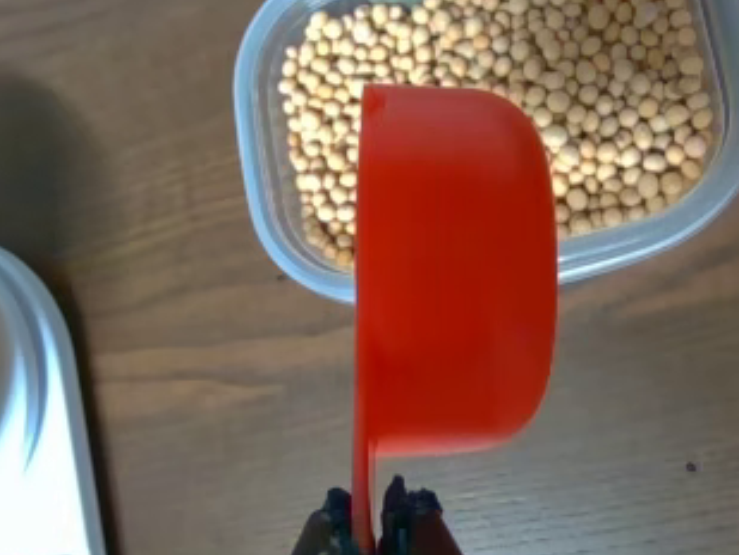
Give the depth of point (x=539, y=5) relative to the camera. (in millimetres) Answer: About 259 millimetres.
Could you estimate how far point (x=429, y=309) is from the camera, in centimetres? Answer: Looks like 9.7 centimetres.
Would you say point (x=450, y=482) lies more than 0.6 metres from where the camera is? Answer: no
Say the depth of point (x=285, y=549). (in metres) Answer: The depth is 0.329 metres.
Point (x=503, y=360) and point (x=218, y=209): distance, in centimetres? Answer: I'd say 26.7 centimetres.
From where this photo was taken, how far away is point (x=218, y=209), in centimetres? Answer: It's 34.9 centimetres away.
